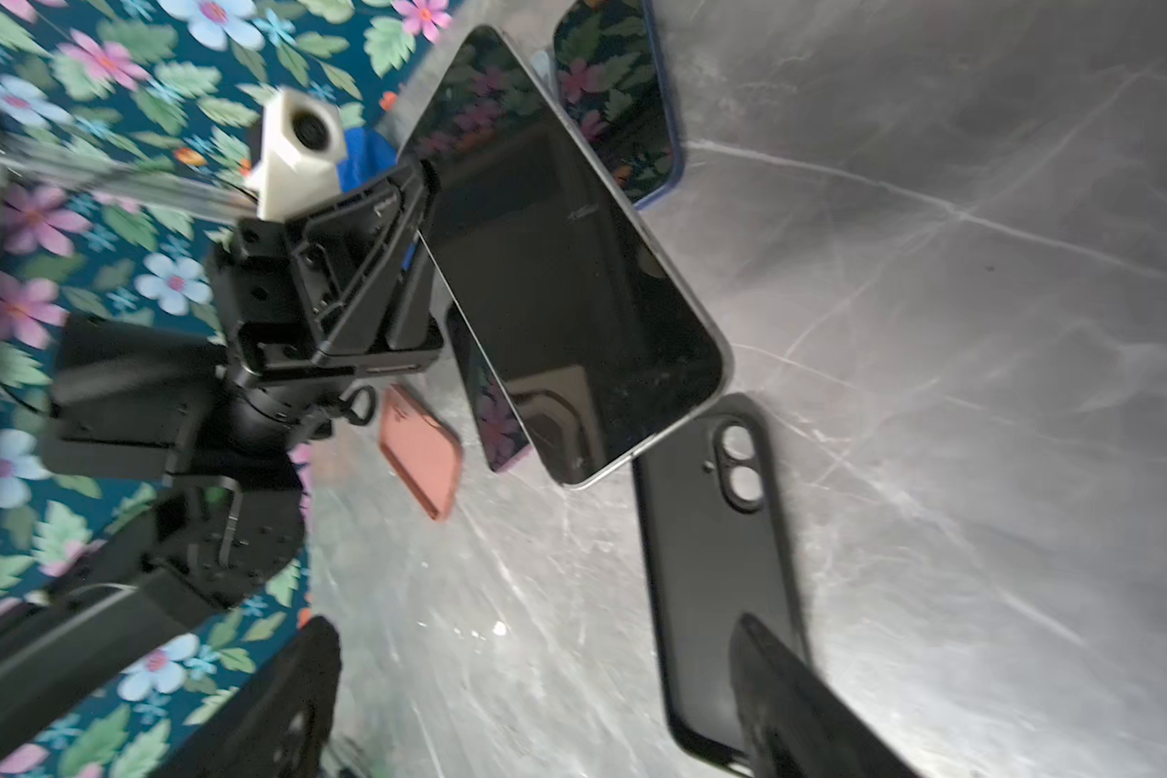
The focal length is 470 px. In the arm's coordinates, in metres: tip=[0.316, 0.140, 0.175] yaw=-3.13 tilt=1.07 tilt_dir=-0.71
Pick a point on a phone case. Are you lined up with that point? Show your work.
Phone case: at (709, 559)
Going straight down, the gripper lands at: (844, 542)
Error right in the image ≈ -0.059 m
Error up in the image ≈ -0.015 m
Image right, in the arm's axes = (cos(yaw), sin(yaw)) = (cos(-3.13), sin(-3.13)) = (-1.000, -0.012)
Image up, in the arm's axes = (-sin(yaw), cos(yaw)) = (0.012, -1.000)
Move = error right × image right + error up × image up = -0.059 × (-1.000, -0.012) + (-0.015) × (0.012, -1.000) = (0.059, 0.016) m
New position = tip + move = (0.316, 0.140) + (0.059, 0.016) = (0.375, 0.156) m
Distance to move = √(0.059² + 0.016²) = 0.061 m
Lined up (within 0.02 m)? 0.061 ≥ 0.02, so no
